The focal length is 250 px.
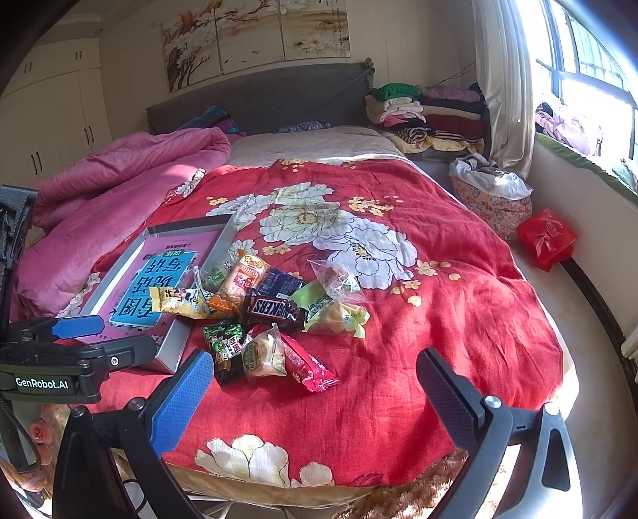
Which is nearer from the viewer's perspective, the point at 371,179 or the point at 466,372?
the point at 466,372

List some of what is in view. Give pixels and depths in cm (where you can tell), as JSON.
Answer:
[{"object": "shallow grey box lid", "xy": [176, 347], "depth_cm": 23.6}, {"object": "round biscuit pack", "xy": [261, 355], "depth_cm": 19.8}, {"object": "red bag", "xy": [546, 238]}, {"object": "pink quilt", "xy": [120, 176], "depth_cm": 61.7}, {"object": "yellow packet", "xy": [180, 302], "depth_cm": 23.6}, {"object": "green pea packet", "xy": [225, 345], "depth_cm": 23.0}]

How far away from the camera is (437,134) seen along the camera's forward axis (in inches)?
51.38

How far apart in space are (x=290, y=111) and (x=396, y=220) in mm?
1887

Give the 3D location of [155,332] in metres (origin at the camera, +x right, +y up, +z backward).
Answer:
(-0.210, -0.069, -0.264)

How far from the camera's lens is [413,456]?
0.514 feet

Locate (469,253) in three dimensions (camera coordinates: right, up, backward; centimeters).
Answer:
(23.2, 3.9, -31.9)

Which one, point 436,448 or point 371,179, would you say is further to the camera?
point 371,179

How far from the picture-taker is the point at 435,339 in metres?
0.23

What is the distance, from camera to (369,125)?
1702mm

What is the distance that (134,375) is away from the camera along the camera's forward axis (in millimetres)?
217

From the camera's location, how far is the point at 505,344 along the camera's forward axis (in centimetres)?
19.9

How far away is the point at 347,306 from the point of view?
0.25m

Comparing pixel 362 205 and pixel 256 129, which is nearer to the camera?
pixel 362 205

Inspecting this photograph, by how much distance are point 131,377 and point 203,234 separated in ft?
0.97

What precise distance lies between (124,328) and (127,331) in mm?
14

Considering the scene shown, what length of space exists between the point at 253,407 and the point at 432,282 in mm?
250

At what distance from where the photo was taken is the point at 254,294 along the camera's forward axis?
27.1cm
